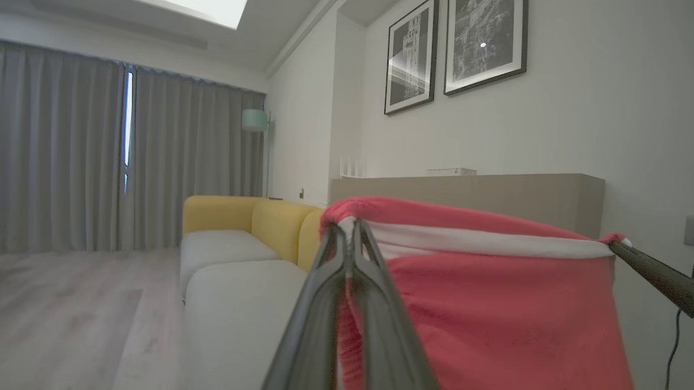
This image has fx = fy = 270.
With the surface at (588,215) as zero, what's the depth of the surface at (165,163) (metres)? Just the number.
=> 2.19
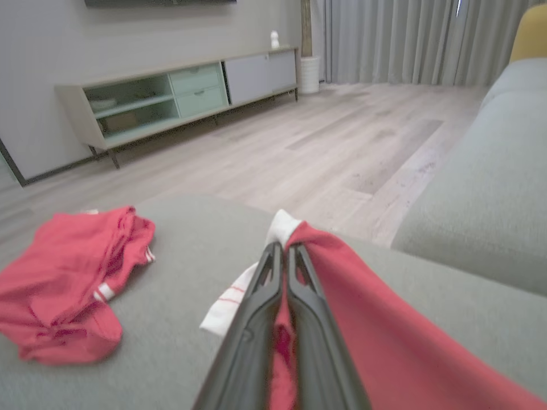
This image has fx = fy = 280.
With the surface at (181,240) as zero, what's the depth of the surface at (391,221) (metres)? Just the number.
=> 0.61
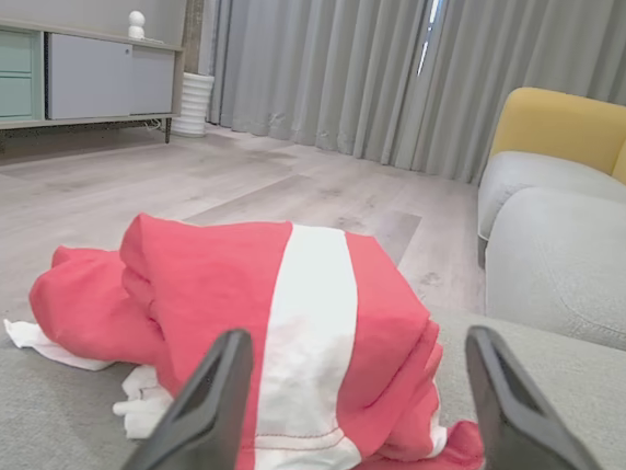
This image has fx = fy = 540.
With the garment seen at (268,344) as zero, what's the depth of the surface at (484,42) (metres)? Just the number.
=> 3.27
